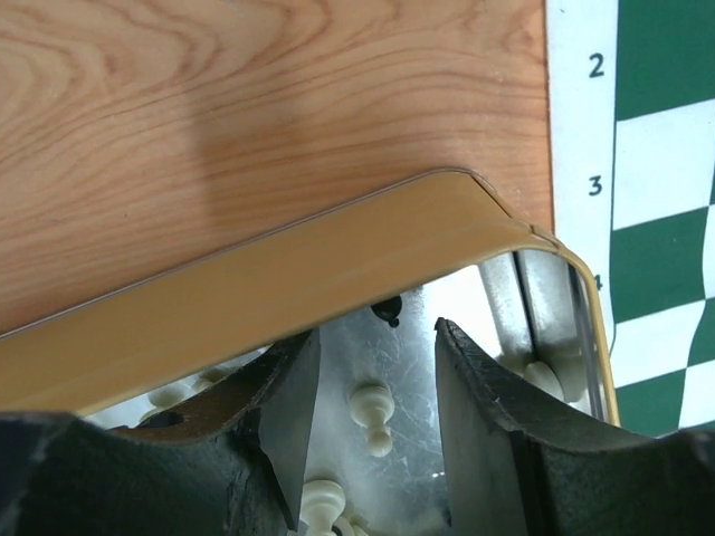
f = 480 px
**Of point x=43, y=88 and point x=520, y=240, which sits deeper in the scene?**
point x=43, y=88

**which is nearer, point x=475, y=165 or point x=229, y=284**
point x=229, y=284

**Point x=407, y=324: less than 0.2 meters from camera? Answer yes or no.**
yes

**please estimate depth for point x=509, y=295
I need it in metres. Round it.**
0.16 meters

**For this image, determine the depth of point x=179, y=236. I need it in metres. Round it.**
0.15 meters

